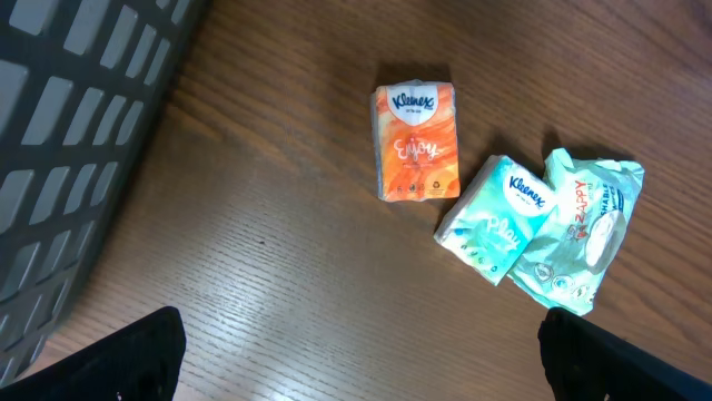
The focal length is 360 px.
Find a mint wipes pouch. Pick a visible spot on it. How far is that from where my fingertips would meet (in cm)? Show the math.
Where the fingertips would meet: at (354, 329), depth ≈ 9.5 cm
Mint wipes pouch: at (564, 261), depth ≈ 24.7 cm
Forward = object depth - fingertip depth = 24.7 - 9.5 = 15.2 cm
Right of the fingertips ≈ 14.3 cm
Down from the fingertips ≈ 0.7 cm
Distance = √(forward² + right² + down²) = √(15.2² + 14.3² + 0.7²) = 20.9 cm
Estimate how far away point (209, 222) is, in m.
0.253
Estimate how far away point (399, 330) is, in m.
0.273
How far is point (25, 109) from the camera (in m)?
0.118
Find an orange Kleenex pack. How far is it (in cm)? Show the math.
Position in the image: (412, 105)
Opposite edges: (411, 81), (418, 199)
Span in the image = √((418 - 411)² + (199 - 81)²) = 118 px
True span ≈ 7.5 cm
Depth = focal length · true span / span in the image = 360 · 7.5 / 118 = 22.9 cm
